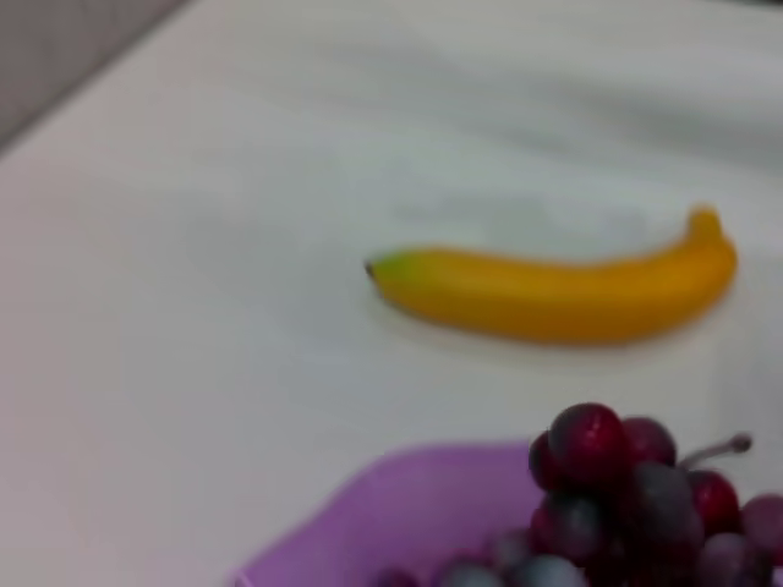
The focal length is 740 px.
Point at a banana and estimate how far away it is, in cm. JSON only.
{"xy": [631, 299], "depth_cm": 39.3}
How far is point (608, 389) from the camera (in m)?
0.386
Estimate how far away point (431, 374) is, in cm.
39.6
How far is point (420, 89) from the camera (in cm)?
57.1
